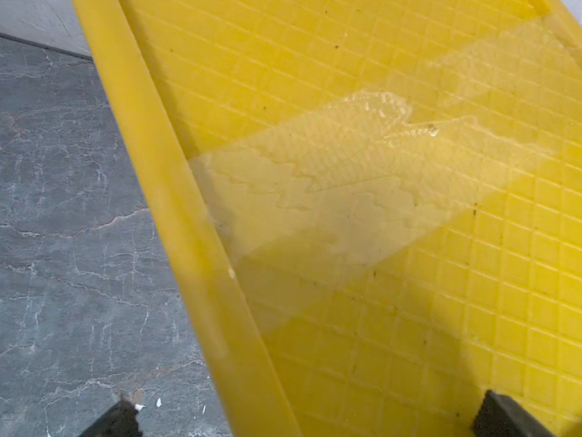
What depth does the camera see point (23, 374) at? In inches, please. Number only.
10.9
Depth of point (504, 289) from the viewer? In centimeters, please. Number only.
11.1
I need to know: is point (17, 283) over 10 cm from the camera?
yes
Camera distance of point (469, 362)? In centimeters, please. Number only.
10.2
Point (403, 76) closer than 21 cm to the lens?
yes
